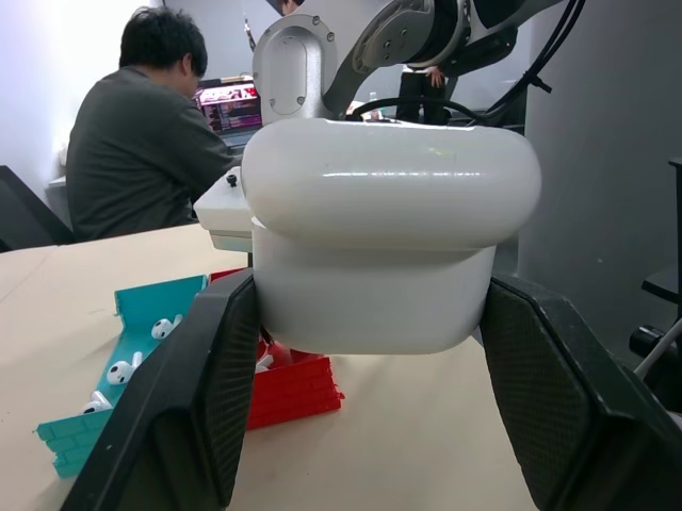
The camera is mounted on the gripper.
At what distance from the camera does the point at <670, 294> appear?
49.9cm

How distant is the point at <95, 413> from the seated person at pixel <148, 128>?
81.4cm

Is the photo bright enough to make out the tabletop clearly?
Yes, the scene is well lit and the tabletop is easy to see.

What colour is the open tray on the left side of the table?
The open tray on the left is teal.

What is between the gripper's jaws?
A glossy, rounded object with a lid-like top section is between the jaws.

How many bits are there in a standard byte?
A standard byte has eight bits.

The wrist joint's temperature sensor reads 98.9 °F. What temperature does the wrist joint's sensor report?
The wrist joint's sensor reports 98.9 °F.

Depth check: which is nearer the camera, the point at <95, 413> or the seated person at pixel <148, 128>?
the point at <95, 413>

